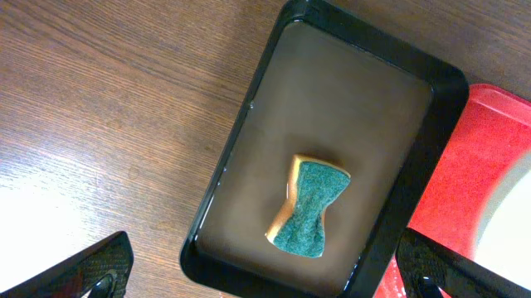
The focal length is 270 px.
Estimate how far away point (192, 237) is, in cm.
26.5
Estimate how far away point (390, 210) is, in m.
0.277
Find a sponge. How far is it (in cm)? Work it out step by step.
Pixel: (318, 179)
Edge pixels: (291, 252), (324, 161)
Size in pixels = √((324 − 291)² + (252 − 161)²) = 97 px
Physical size ≈ 9.2 cm
Depth = focal length × physical size ÷ size in pixels = 270 × 9.2 ÷ 97 = 25.6 cm
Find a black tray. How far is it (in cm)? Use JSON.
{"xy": [209, 271], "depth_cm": 26.2}
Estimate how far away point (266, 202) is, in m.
0.276
